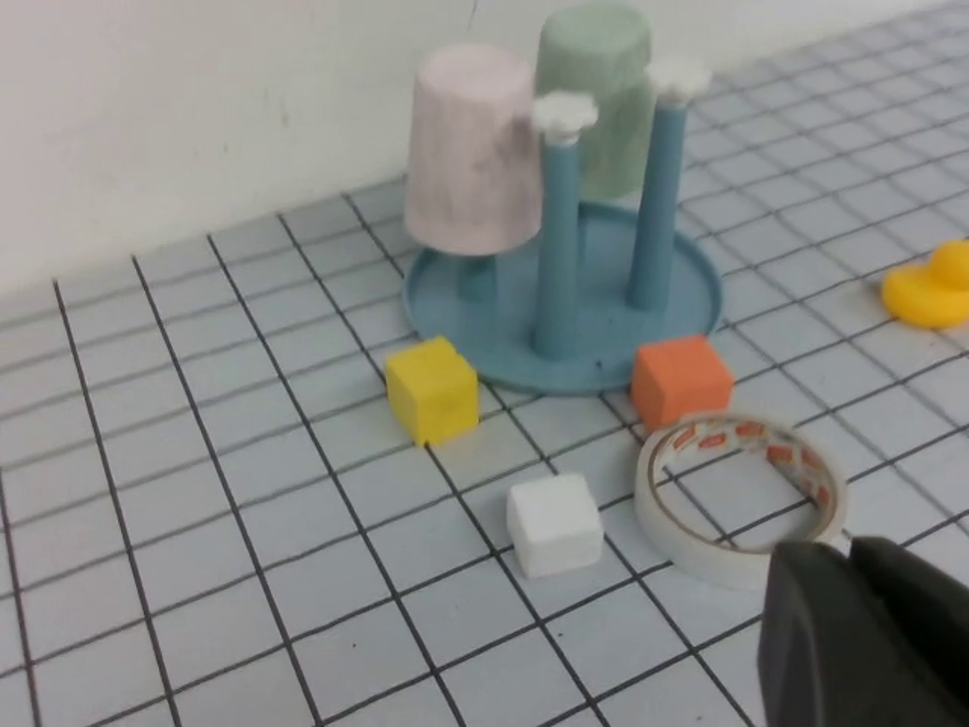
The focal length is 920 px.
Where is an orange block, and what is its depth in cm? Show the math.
Location: (682, 377)
Endpoints: (632, 393), (724, 364)
Size in the image = √((724 − 632)² + (393 − 364)²) = 96 px
Actual size ≈ 4.9 cm
Distance from the camera = focal length × actual size / size in the image = 920 × 4.9 / 96 = 47.0 cm
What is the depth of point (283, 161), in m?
0.620
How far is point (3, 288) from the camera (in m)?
0.562
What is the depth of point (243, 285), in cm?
56.9
